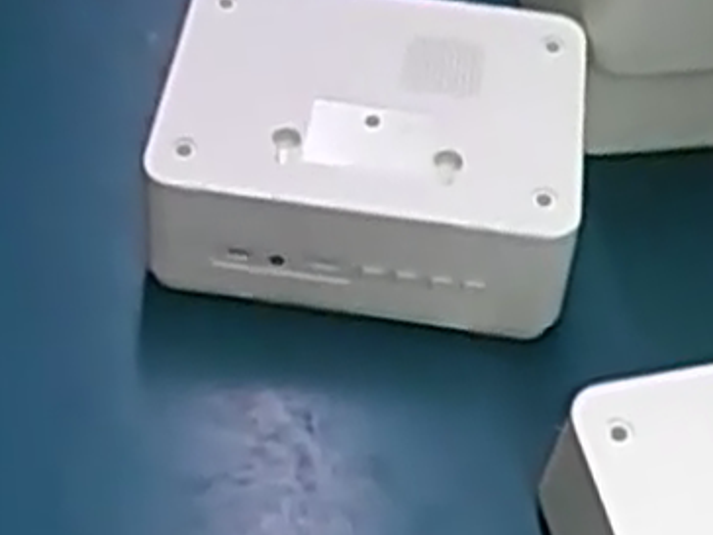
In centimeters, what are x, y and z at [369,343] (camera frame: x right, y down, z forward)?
(0.5, 2.5, 49.2)

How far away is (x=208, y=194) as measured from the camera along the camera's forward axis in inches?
17.63

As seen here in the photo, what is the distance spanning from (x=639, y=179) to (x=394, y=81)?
0.391 ft

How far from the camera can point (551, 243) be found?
448 mm

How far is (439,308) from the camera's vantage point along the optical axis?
47.9 cm

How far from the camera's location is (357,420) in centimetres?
47.4

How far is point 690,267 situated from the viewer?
0.559m

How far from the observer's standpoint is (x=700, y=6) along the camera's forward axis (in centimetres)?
48.0

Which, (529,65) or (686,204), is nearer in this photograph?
(529,65)

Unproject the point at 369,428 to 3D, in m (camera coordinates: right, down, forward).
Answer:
(0.004, 0.051, 0.471)

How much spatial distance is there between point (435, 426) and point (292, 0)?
0.156 meters

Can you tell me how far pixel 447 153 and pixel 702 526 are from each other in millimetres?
141

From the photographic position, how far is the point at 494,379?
48.7cm

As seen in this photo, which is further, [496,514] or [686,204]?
[686,204]

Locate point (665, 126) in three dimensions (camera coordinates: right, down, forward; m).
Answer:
(0.115, -0.053, 0.531)

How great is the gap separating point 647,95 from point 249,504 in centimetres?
20.3

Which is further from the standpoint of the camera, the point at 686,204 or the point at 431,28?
the point at 686,204

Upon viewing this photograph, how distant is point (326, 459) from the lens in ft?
1.507

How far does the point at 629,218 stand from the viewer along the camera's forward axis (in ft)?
1.800

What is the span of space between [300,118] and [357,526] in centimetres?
13.0

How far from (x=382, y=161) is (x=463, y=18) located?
0.248 ft
